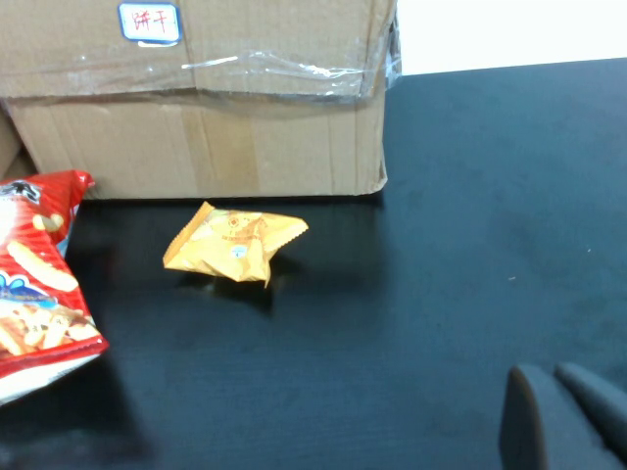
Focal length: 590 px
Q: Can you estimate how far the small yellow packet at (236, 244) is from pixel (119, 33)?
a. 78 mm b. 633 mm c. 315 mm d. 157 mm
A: d
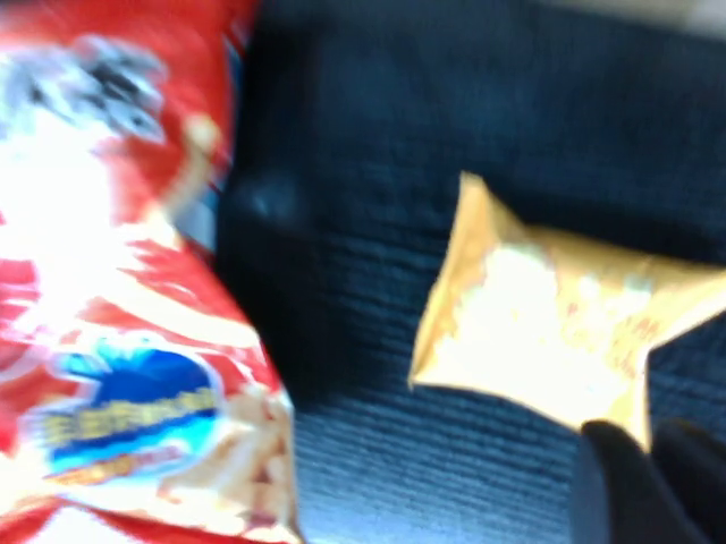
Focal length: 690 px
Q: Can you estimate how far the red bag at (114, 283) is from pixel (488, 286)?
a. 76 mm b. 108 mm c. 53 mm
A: b
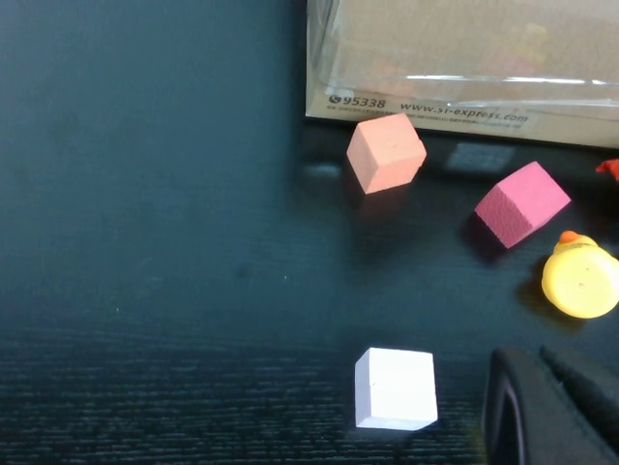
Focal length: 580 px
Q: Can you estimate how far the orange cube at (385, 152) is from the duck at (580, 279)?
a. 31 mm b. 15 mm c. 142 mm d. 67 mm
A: c
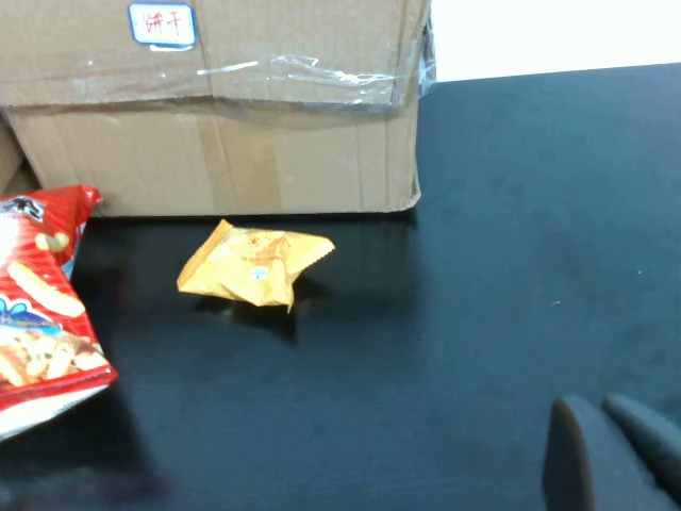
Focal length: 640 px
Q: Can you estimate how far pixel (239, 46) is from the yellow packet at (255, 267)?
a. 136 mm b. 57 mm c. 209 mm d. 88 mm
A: a
